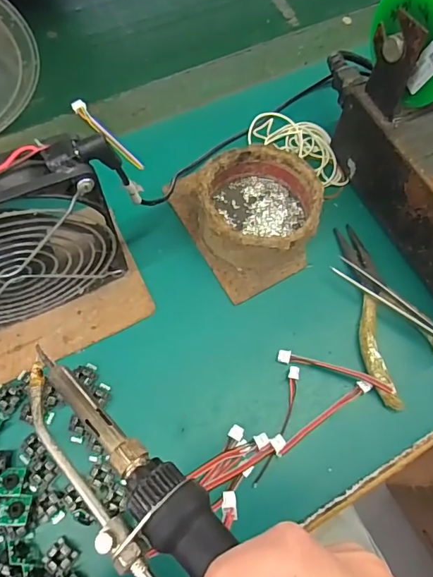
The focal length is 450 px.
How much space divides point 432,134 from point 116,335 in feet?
0.81

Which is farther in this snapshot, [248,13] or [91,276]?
[248,13]

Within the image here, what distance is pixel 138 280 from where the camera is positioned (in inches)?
12.52

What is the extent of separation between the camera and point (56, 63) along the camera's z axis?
0.40 meters

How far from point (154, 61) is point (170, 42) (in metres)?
0.03

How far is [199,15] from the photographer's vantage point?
43.1 cm

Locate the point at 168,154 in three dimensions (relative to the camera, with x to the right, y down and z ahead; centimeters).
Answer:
(-3.9, -10.7, 35.9)

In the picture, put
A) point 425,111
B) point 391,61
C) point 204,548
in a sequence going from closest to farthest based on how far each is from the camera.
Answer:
point 204,548
point 391,61
point 425,111

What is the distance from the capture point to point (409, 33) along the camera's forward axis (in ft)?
0.81

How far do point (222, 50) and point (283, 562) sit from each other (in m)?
0.42

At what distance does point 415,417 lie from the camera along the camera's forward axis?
291 mm

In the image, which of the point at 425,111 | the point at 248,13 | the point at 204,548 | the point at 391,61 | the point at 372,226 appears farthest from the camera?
the point at 248,13

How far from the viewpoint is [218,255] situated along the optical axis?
1.062ft

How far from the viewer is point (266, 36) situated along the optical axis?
16.72 inches

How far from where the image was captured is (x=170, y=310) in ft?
1.02

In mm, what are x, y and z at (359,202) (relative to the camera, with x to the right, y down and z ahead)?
(113, -68, 350)

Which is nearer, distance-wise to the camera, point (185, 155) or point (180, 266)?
point (180, 266)

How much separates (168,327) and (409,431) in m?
0.17

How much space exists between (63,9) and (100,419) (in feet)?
1.37

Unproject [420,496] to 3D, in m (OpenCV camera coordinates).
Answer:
(0.369, 0.374, 0.820)

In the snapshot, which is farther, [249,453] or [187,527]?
[249,453]

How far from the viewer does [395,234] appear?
32.6cm

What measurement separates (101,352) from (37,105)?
8.86 inches
